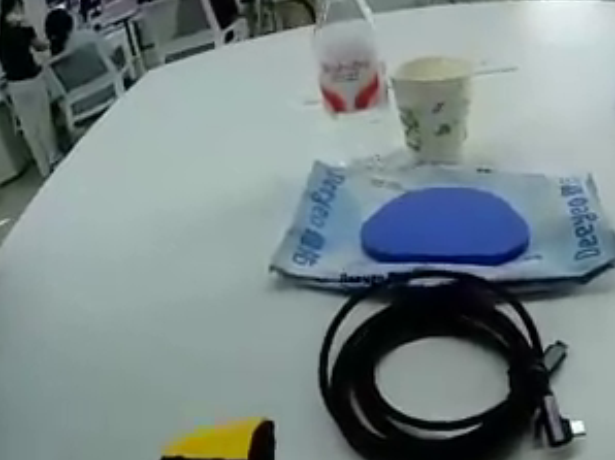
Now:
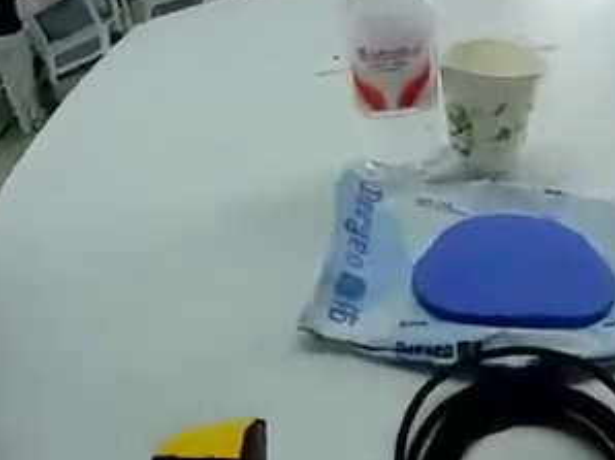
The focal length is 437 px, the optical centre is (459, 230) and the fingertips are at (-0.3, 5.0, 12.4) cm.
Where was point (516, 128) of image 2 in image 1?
[455, 124]
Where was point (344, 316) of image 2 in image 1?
[305, 259]
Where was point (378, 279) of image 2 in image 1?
[335, 235]
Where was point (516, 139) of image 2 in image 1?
[457, 133]
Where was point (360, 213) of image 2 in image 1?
[324, 190]
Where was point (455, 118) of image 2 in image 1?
[405, 120]
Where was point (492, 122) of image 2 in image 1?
[433, 119]
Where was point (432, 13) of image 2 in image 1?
[374, 32]
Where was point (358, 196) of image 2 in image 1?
[324, 179]
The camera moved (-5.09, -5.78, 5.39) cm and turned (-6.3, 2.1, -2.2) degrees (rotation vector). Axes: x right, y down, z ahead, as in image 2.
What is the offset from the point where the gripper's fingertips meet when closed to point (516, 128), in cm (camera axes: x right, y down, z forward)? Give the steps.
Match in image 1: (455, 124)
Lens distortion: small
With the camera's turn undone = (455, 124) rotated by (6.3, -2.1, 2.2) degrees = (444, 71)
Parallax in x = 444 - 516 = -72 px
Pixels from centre = 444 - 459 = -15 px
Depth = (focal length * move right - pixels from centre * move ahead) / parallax = (437 * (-5.09) - (-15) * 5.39) / (-72) = (-2224.33 - (-80.85)) / (-72) = -2143.48 / (-72) = 29.8 cm
Right of the camera ~ 4.0 cm
Down from the camera ~ -7.1 cm
From the fingertips = (right, down, depth) - fingertips = (4.0, -7.1, 29.8) - (-0.3, 5.0, 12.4) = (4.3, -12.1, 17.4) cm
Between the fingers? no
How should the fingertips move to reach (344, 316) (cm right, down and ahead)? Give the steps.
Match in image 1: (305, 259)
Lens distortion: small
With the camera's turn undone = (305, 259) rotated by (6.3, -2.1, 2.2) degrees = (287, 205)
Parallax in y = 205 - 316 = -111 px
Pixels from centre = 205 - 230 = -25 px
Depth = (focal length * move down - pixels from centre * move ahead) / parallax = (437 * (-5.78) - (-25) * 5.39) / (-111) = (-2525.86 - (-134.75)) / (-111) = -2391.11 / (-111) = 21.5 cm
Right of the camera ~ -5.9 cm
Down from the camera ~ 4.4 cm
From the fingertips = (right, down, depth) - fingertips = (-5.9, 4.4, 21.5) - (-0.3, 5.0, 12.4) = (-5.6, -0.6, 9.1) cm
Between the fingers? no
